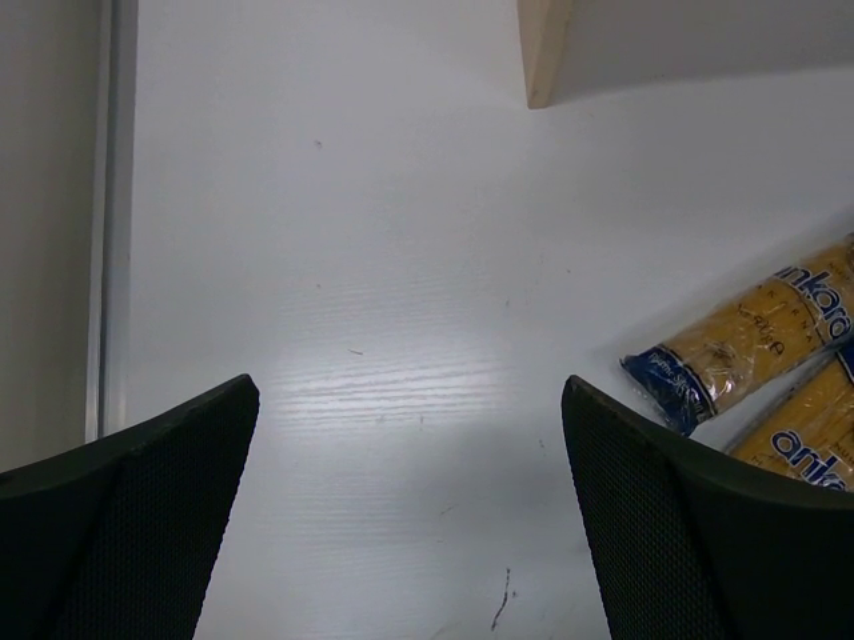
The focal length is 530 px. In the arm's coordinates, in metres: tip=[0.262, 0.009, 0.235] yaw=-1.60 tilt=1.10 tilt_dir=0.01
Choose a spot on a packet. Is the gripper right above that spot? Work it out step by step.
Packet: at (793, 316)
Spot straight below the gripper: (440, 418)
Gap right in the image ≈ 0.226 m
Gap up in the image ≈ 0.064 m
Image right, in the arm's axes = (cos(yaw), sin(yaw)) = (cos(-1.60), sin(-1.60)) = (-0.029, -1.000)
Image up, in the arm's axes = (-sin(yaw), cos(yaw)) = (1.000, -0.029)
Move = gap right × image right + gap up × image up = 0.226 × (-0.029, -1.000) + 0.064 × (1.000, -0.029) = (0.057, -0.228) m
Goal = tip + move = (0.262, 0.009) + (0.057, -0.228) = (0.319, -0.219) m
Length of the move = √(0.057² + (-0.228)²) = 0.235 m
Lined up (within 0.02 m)? 0.235 ≥ 0.02, so no
